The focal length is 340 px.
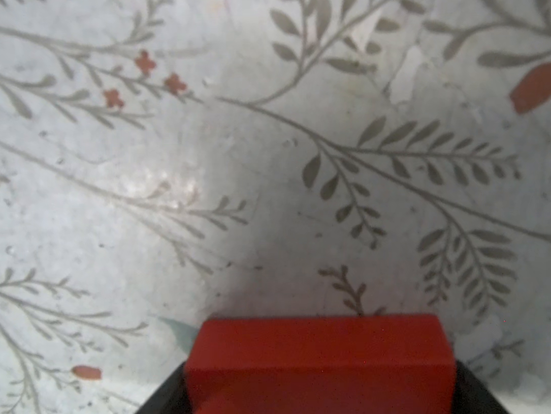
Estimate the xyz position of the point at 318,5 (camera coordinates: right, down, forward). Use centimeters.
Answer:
(0.8, -3.5, 6.0)

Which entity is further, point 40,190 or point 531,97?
point 40,190

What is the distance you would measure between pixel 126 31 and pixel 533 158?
8.5 cm

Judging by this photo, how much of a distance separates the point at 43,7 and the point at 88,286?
0.060 metres

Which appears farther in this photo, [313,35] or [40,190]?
[40,190]

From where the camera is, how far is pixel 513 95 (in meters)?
0.061

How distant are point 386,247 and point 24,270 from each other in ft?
0.292

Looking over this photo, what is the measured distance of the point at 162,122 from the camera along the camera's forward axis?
0.074m

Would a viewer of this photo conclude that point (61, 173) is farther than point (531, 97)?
Yes

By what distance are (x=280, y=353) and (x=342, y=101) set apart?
0.055m

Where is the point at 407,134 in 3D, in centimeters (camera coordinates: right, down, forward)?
(2.8, -1.4, 6.7)

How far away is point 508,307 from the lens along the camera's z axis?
81 millimetres

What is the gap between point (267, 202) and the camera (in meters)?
0.078

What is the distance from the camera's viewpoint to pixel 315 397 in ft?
0.264

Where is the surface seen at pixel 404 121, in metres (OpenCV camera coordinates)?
(0.027, -0.017, 0.066)

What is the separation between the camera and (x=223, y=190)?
7.8 cm

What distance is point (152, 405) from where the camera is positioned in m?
0.082

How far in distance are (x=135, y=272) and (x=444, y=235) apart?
0.075 m

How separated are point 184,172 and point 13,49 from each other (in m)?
0.038

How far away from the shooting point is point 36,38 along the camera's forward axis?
0.071m

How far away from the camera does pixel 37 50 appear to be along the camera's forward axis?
0.235 feet
